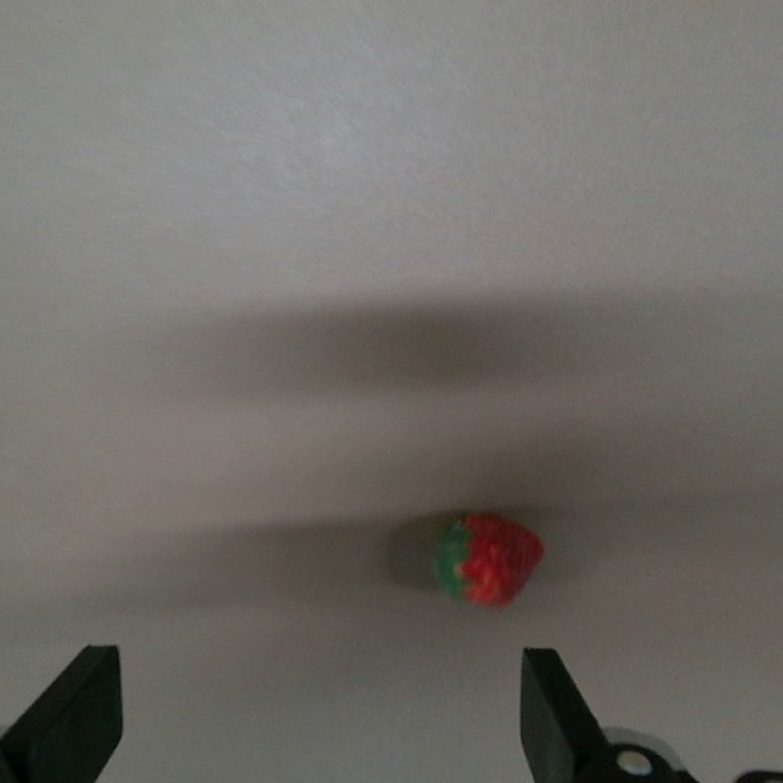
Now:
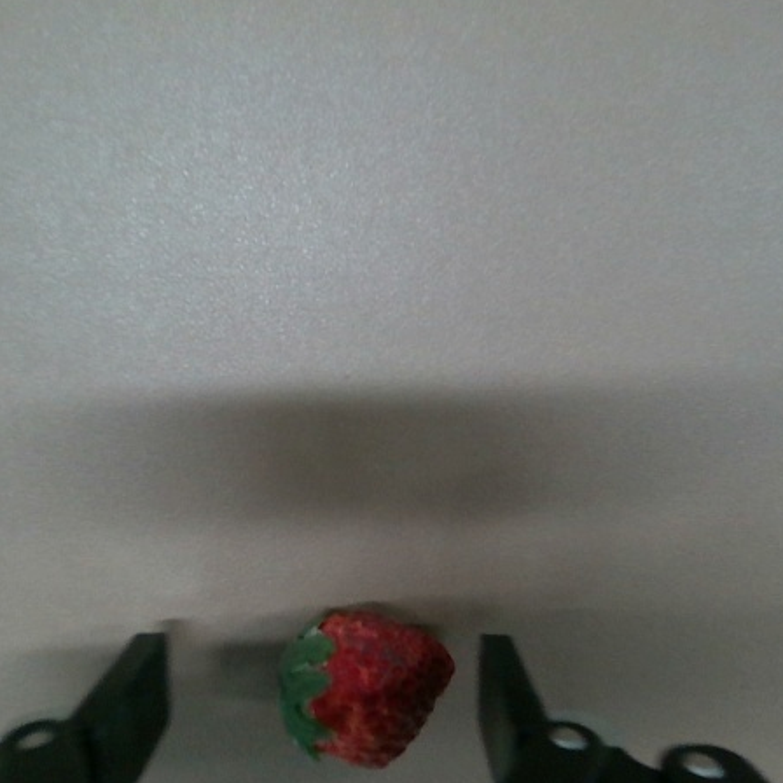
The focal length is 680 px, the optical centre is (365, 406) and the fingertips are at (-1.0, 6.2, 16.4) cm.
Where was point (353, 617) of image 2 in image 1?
[483, 517]
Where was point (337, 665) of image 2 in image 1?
[475, 545]
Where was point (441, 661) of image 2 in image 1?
[537, 546]
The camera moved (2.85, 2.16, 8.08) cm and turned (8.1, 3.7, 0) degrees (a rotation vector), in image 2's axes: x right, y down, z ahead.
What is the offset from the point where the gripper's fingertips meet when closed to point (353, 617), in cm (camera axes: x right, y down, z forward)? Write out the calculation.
Match in image 1: (483, 517)
Lens distortion: small
Corrected for the turn = (483, 517) rotated by (-8.1, -3.7, 0) degrees = (441, 617)
Disparity in x = 441 - 353 = 88 px
Pixels from centre = 441 - 365 = 76 px
Depth = (focal length * move right - pixels from centre * move ahead) / disparity = (680 * 2.85 - 76 * 8.08) / 88 = (1938 - 614.08) / 88 = 1323.92 / 88 = 15.0 cm
Right of the camera = (x - centre x) * depth / focal length = (353 - 365) * 15.0 / 680 = -0.3 cm
Down from the camera = (y - centre y) * depth / focal length = (617 - 406) * 15.0 / 680 = 4.7 cm
From the fingertips = (right, down, depth) - fingertips = (-0.3, 4.7, 15.0) - (-1.0, 6.2, 16.4) = (0.7, -1.5, -1.4) cm
Between the fingers? maybe
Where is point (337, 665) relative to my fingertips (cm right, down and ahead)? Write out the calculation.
Match in image 1: (475, 545)
Lens distortion: small
Corrected for the turn = (475, 545) rotated by (-8.1, -3.7, 0) degrees = (434, 647)
Disparity in x = 434 - 337 = 97 px
Pixels from centre = 434 - 365 = 69 px
Depth = (focal length * move right - pixels from centre * move ahead) / disparity = (680 * 2.85 - 69 * 8.08) / 97 = (1938 - 557.52) / 97 = 1380.48 / 97 = 14.2 cm
Right of the camera = (x - centre x) * depth / focal length = (337 - 365) * 14.2 / 680 = -0.6 cm
Down from the camera = (y - centre y) * depth / focal length = (665 - 406) * 14.2 / 680 = 5.4 cm
From the fingertips = (right, down, depth) - fingertips = (-0.6, 5.4, 14.2) - (-1.0, 6.2, 16.4) = (0.4, -0.8, -2.2) cm
Between the fingers? yes
